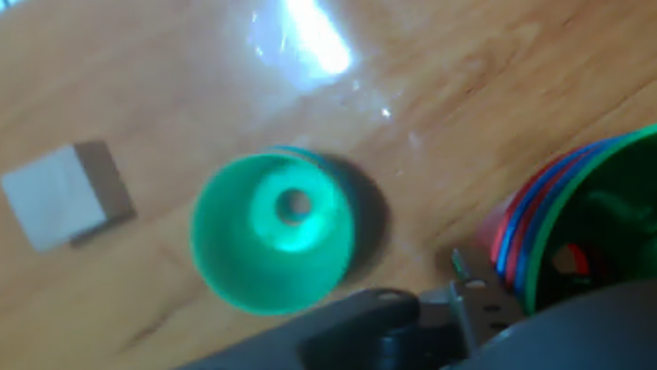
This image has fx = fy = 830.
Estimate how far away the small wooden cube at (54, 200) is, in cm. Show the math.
Physical size ≈ 6.3 cm
Opposite edges: (18, 218), (118, 171)
Apparent size = √((118 - 18)² + (218 - 171)²) = 110 px
Distance from the camera = focal length × physical size / apparent size = 830 × 6.3 / 110 = 47.5 cm
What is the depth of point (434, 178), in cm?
52.6
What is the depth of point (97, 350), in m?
0.531
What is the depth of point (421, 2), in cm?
52.8
